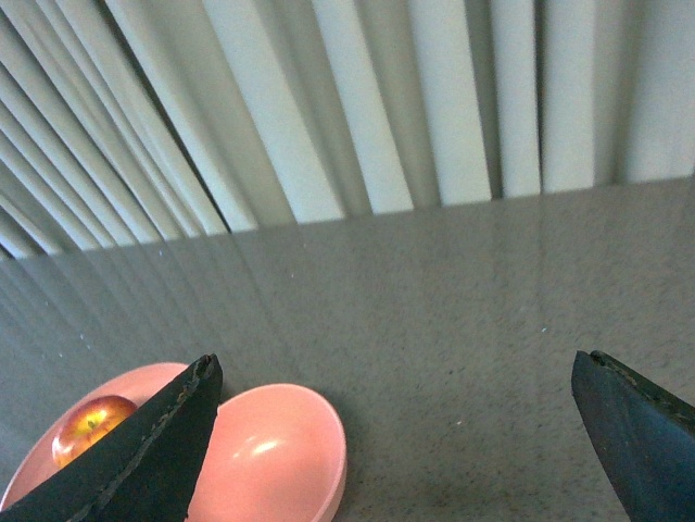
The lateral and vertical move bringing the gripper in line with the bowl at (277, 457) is 6.7 centimeters left and 24.6 centimeters down.
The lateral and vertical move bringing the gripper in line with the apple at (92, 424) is 22.6 centimeters left and 23.0 centimeters down.
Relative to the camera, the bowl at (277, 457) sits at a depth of 35.7 centimeters.
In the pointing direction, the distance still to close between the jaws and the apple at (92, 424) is 17.2 centimeters.
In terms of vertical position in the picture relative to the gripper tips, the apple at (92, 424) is further down.
